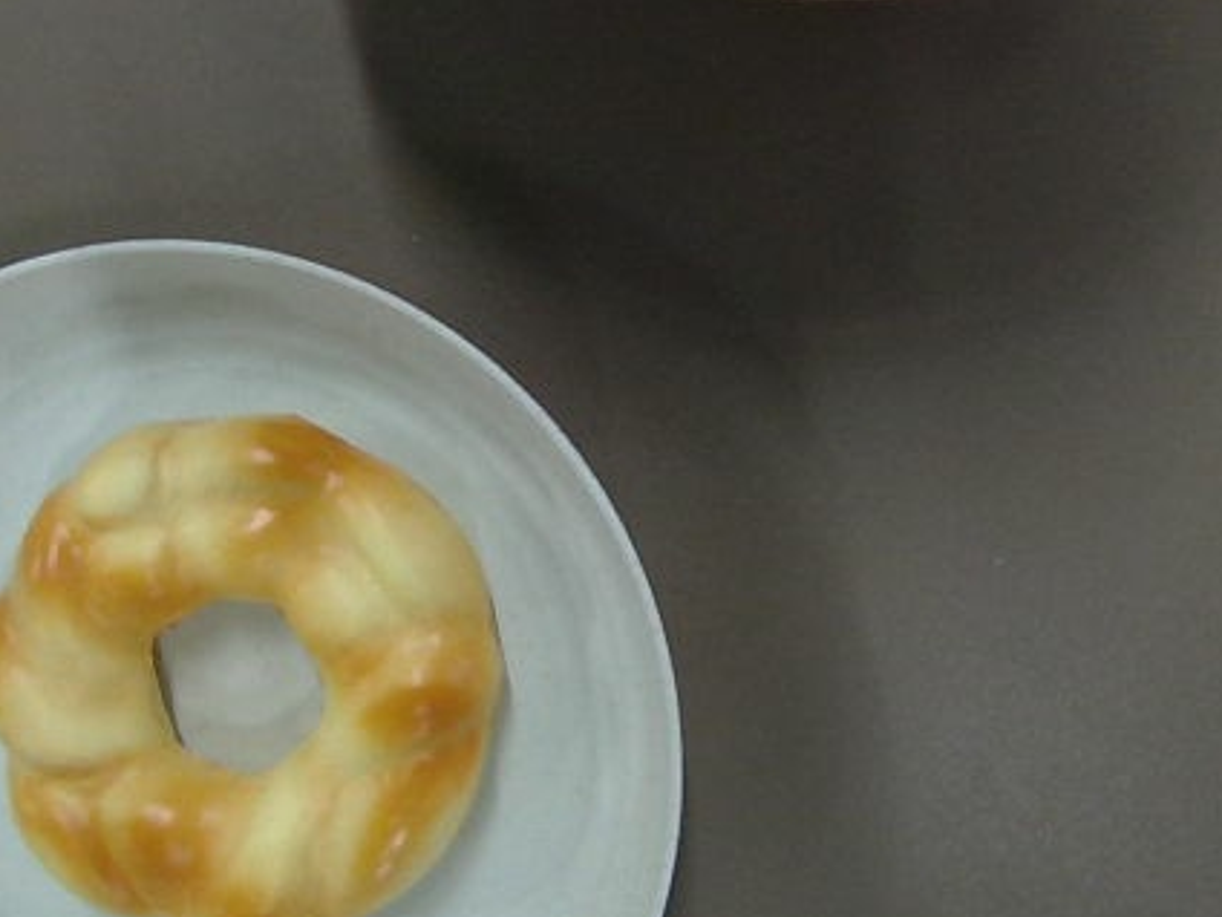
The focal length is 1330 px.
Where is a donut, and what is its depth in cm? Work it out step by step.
Pixel: (203, 511)
Edges: (127, 916), (354, 449)
Apparent size = √((354 − 127)² + (916 − 449)²) = 519 px
Actual size ≈ 10.7 cm
Depth = focal length × actual size / apparent size = 1330 × 10.7 / 519 = 27.4 cm
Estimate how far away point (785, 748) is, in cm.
27.7
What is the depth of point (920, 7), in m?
0.27
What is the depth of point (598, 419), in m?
0.28
